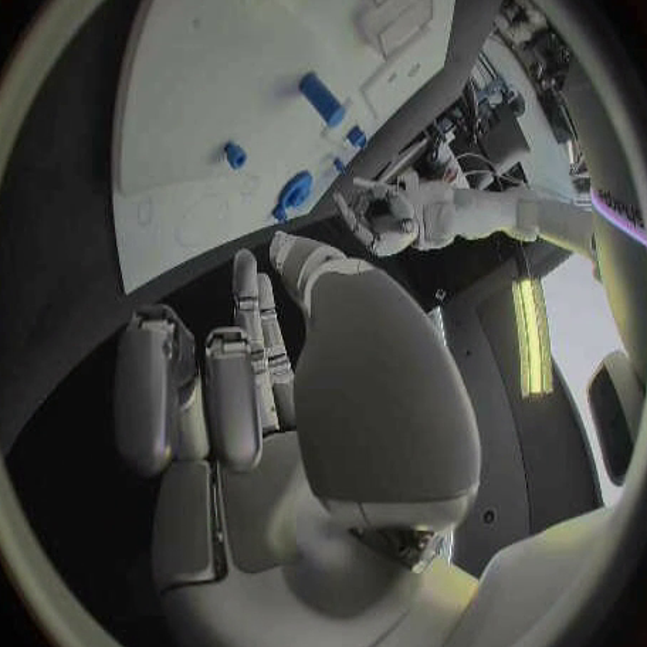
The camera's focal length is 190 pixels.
The z-distance from the camera to the surface at (263, 105) is 4.2in.
The surface at (166, 139) sits 2.8in from the camera.
The distance separating the surface at (166, 139) and the surface at (273, 111) is roughly 3.5in.
The estimated distance from the surface at (354, 155) to the surface at (389, 124) is 3.8in.
The direct distance between the surface at (263, 105) and the surface at (152, 224) works out to 4.7in.
The surface at (168, 277) sits 8.0in from the camera.
Of the surface at (354, 155) and the surface at (273, 111), the more distant from the viewpoint is the surface at (354, 155).
